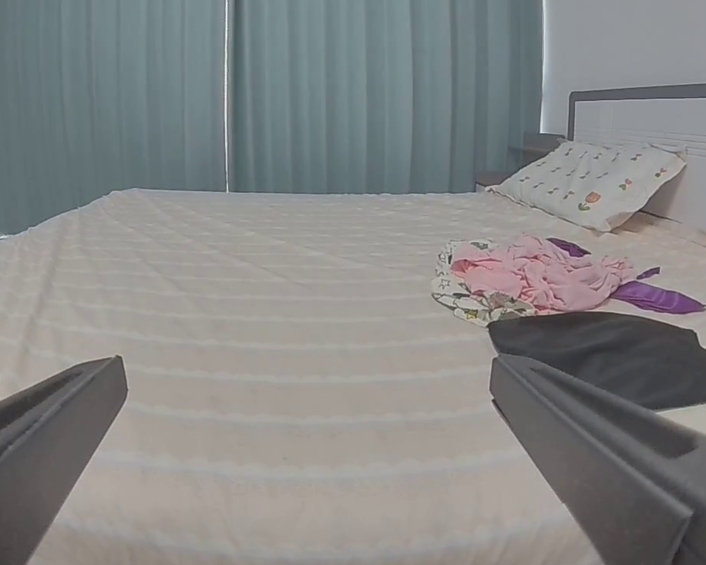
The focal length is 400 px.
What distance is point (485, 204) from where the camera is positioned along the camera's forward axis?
4.751 feet

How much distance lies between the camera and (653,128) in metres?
1.147

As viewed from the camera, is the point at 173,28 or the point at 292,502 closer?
the point at 292,502

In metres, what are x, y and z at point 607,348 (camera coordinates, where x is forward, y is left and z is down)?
(0.525, -0.350, 0.106)

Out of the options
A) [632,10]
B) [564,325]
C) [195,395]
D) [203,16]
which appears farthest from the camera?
[203,16]

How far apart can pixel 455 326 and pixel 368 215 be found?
0.732 m

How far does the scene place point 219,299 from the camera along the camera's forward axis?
2.302 feet

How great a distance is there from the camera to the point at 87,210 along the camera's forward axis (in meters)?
1.183

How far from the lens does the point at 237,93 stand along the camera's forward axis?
1.720 meters

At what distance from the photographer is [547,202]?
1.308 metres

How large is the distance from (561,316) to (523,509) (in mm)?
328

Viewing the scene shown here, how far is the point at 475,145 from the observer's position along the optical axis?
196.2 cm

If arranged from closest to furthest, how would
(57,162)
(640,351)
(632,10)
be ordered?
(640,351) < (632,10) < (57,162)

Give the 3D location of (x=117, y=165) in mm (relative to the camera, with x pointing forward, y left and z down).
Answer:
(1801, 1225, -560)

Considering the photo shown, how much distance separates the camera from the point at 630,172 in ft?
3.602

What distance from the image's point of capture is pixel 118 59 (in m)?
1.581

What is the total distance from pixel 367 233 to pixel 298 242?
20.8cm

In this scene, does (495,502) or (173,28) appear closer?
(495,502)

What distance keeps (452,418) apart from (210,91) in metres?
1.813

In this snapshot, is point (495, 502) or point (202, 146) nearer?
point (495, 502)

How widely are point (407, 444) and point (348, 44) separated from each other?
1.798m

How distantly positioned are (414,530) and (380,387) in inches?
7.75

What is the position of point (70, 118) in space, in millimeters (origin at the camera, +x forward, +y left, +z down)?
(1670, 1495, -794)
